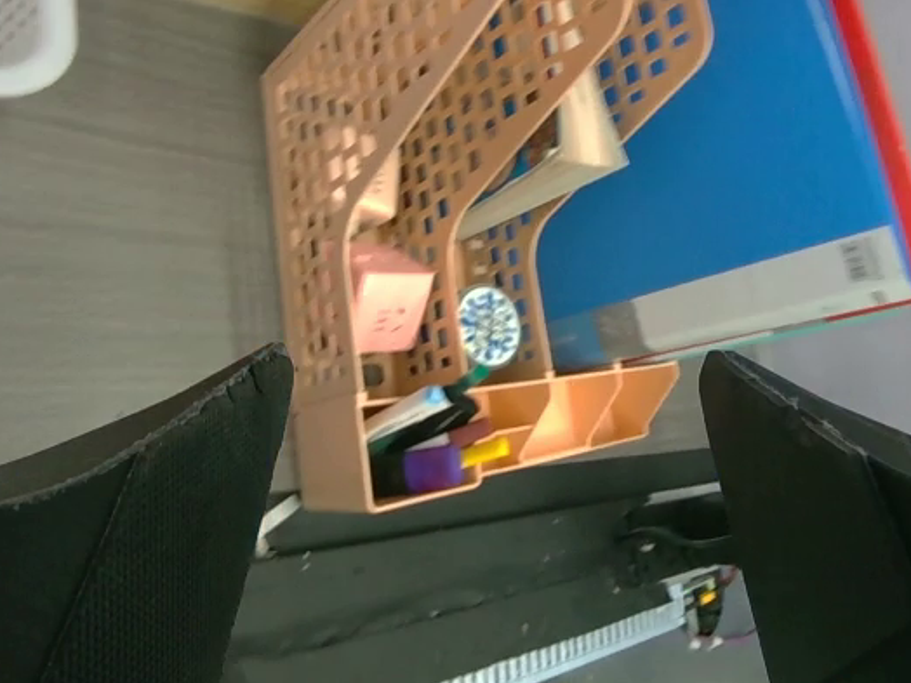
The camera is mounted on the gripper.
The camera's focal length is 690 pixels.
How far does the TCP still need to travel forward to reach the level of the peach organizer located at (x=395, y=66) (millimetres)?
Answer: 252
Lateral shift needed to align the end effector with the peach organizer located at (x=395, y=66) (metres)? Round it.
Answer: left: 0.06
